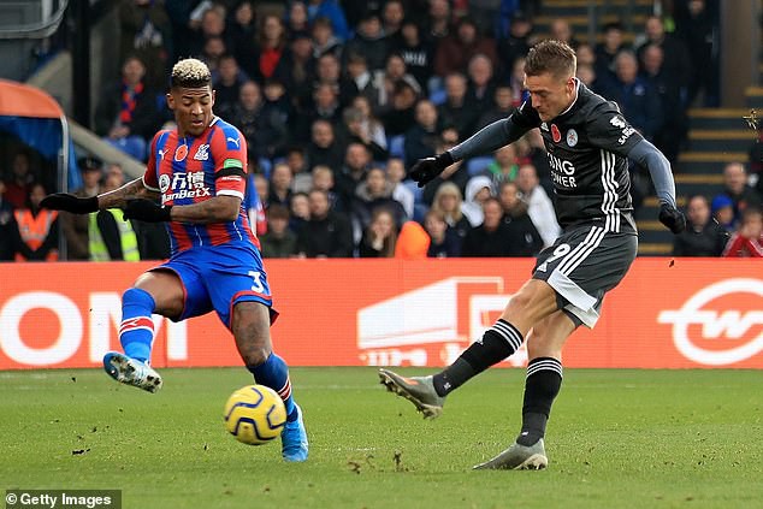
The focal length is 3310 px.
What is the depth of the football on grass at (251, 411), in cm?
1580.5
